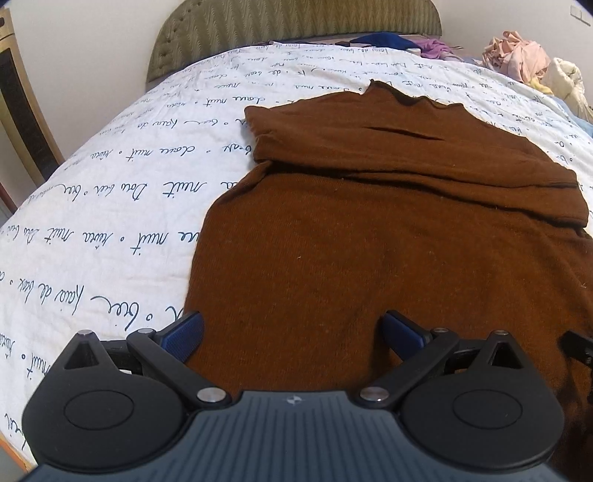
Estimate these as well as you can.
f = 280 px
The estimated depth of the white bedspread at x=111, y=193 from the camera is 0.26 meters.
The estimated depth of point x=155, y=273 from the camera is 0.19 meters.
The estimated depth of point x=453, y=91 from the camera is 0.42 meters.
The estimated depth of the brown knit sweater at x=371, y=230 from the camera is 0.20 meters.
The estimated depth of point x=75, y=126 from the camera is 0.73 meters.
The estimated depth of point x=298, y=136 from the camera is 0.27 meters.
